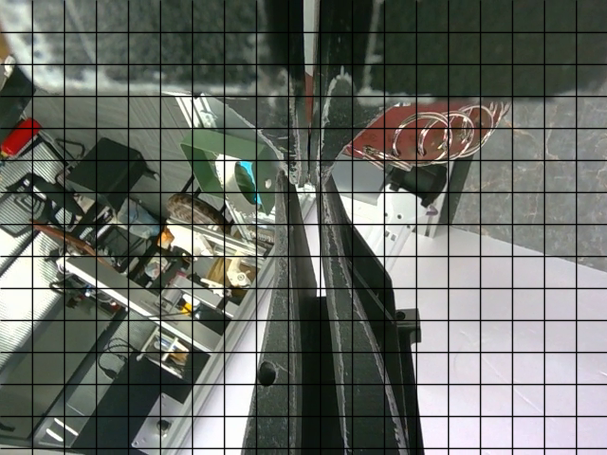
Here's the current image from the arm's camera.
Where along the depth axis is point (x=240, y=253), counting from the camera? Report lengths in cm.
approximately 146 centimeters

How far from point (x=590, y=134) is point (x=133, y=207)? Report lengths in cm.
approximately 402 centimeters

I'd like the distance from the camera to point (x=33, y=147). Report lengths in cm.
approximately 365 centimeters

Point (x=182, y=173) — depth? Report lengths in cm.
approximately 306 centimeters

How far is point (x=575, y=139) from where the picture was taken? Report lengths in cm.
approximately 55 centimeters

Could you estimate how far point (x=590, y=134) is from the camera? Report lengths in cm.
approximately 54 centimeters

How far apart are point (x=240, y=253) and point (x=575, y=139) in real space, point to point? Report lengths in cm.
approximately 111 centimeters

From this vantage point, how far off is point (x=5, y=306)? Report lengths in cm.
approximately 400 centimeters

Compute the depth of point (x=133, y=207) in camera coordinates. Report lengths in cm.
approximately 399 centimeters

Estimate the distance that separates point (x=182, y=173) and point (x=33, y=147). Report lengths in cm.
approximately 166 centimeters

